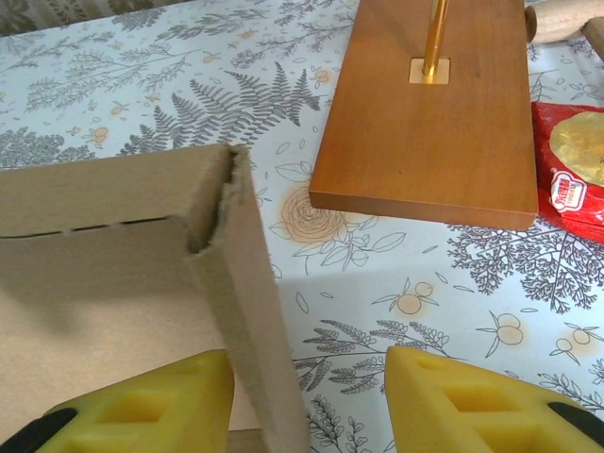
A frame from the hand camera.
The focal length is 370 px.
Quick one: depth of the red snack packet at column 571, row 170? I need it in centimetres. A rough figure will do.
About 18 centimetres from the camera.
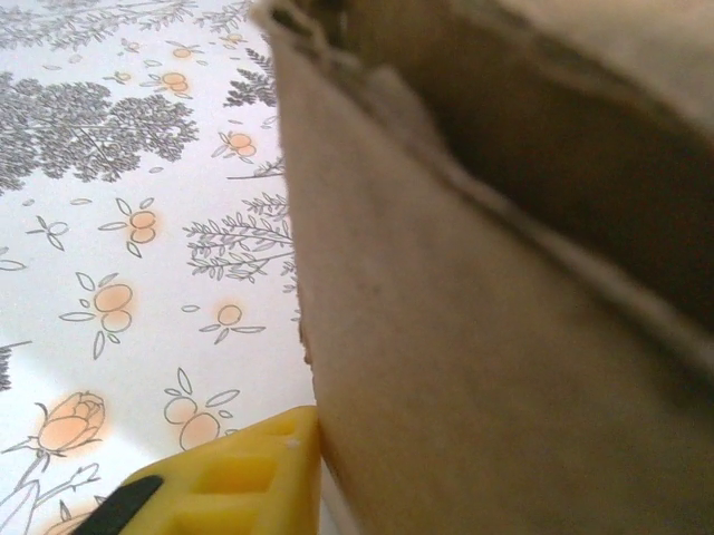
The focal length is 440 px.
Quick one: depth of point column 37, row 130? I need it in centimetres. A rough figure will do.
About 20 centimetres from the camera.
